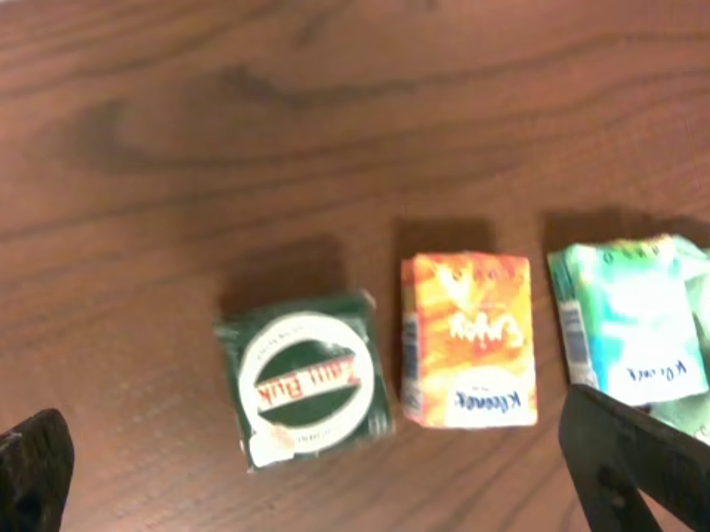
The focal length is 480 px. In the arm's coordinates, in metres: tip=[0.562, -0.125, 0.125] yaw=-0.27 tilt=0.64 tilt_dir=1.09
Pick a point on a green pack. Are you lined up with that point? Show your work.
Green pack: at (303, 367)
Spot straight below the gripper: (263, 396)
Error right in the image ≈ 0.016 m
Error up in the image ≈ 0.012 m
Image right, in the arm's axes = (cos(yaw), sin(yaw)) = (cos(-0.27), sin(-0.27)) = (0.964, -0.267)
Image up, in the arm's axes = (-sin(yaw), cos(yaw)) = (0.267, 0.964)
Move = error right × image right + error up × image up = 0.016 × (0.964, -0.267) + 0.012 × (0.267, 0.964) = (0.019, 0.007) m
New position = tip + move = (0.562, -0.125) + (0.019, 0.007) = (0.581, -0.118) m
Distance to move = √(0.019² + 0.007²) = 0.02025 m
Lined up (within 0.02 m)? 0.02025 ≥ 0.02, so no
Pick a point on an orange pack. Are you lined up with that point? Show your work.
Orange pack: at (469, 383)
Spot straight below the gripper: (263, 396)
Error right in the image ≈ 0.092 m
Error up in the image ≈ 0.005 m
Image right, in the arm's axes = (cos(yaw), sin(yaw)) = (cos(-0.27), sin(-0.27)) = (0.964, -0.267)
Image up, in the arm's axes = (-sin(yaw), cos(yaw)) = (0.267, 0.964)
Move = error right × image right + error up × image up = 0.092 × (0.964, -0.267) + 0.005 × (0.267, 0.964) = (0.090, -0.020) m
New position = tip + move = (0.562, -0.125) + (0.090, -0.020) = (0.652, -0.145) m
Distance to move = √(0.090² + (-0.020)²) = 0.092 m
Lined up (within 0.02 m)? 0.092 ≥ 0.02, so no
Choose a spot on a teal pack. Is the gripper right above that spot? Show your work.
Teal pack: at (629, 334)
Spot straight below the gripper: (263, 396)
Error right in the image ≈ 0.171 m
Error up in the image ≈ 0.027 m
Image right, in the arm's axes = (cos(yaw), sin(yaw)) = (cos(-0.27), sin(-0.27)) = (0.964, -0.267)
Image up, in the arm's axes = (-sin(yaw), cos(yaw)) = (0.267, 0.964)
Move = error right × image right + error up × image up = 0.171 × (0.964, -0.267) + 0.027 × (0.267, 0.964) = (0.172, -0.020) m
New position = tip + move = (0.562, -0.125) + (0.172, -0.020) = (0.734, -0.145) m
Distance to move = √(0.172² + (-0.020)²) = 0.173 m
Lined up (within 0.02 m)? 0.173 ≥ 0.02, so no
